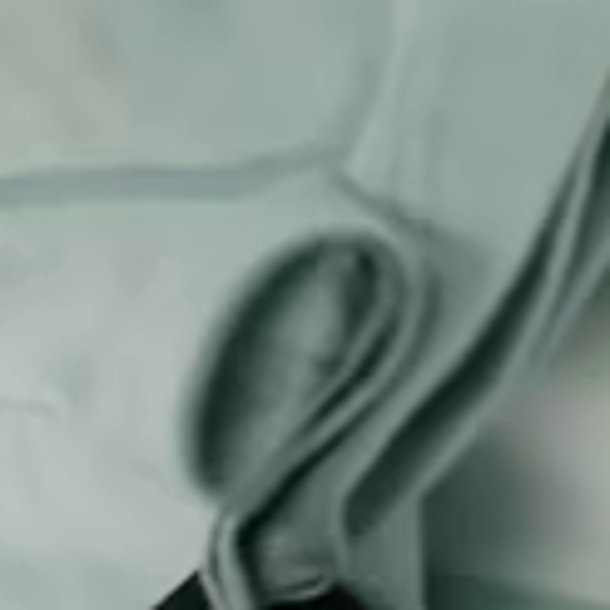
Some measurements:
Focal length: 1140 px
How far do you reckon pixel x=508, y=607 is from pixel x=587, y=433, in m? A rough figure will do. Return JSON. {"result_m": 0.04}
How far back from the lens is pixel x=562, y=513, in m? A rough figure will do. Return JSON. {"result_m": 0.19}
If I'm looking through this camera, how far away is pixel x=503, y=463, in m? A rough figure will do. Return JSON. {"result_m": 0.20}
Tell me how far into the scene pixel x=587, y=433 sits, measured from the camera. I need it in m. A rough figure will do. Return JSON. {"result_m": 0.18}
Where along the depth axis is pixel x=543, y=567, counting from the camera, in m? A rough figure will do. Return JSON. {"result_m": 0.20}
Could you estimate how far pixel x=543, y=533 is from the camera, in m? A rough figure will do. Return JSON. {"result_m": 0.20}
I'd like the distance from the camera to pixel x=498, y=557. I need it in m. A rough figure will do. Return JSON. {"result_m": 0.20}
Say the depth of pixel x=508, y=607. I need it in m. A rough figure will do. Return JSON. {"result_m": 0.21}
